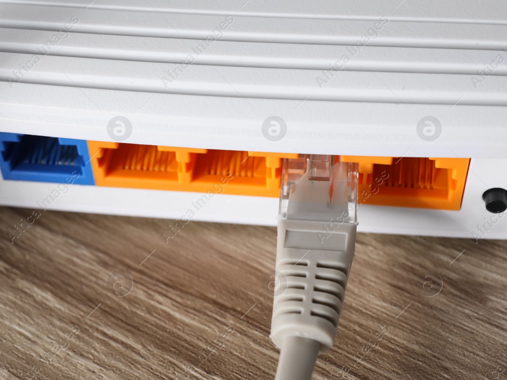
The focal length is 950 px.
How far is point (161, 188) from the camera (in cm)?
14.9
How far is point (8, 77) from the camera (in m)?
0.140
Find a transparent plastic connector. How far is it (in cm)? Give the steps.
Position in the image: (319, 189)
Edges: (281, 186), (357, 192)
Apparent size = √((357 - 281)² + (192 - 186)²) = 76 px
Actual size ≈ 1.1 cm
Depth = focal length × actual size / apparent size = 950 × 1.1 / 76 = 13.8 cm
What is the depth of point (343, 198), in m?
0.139
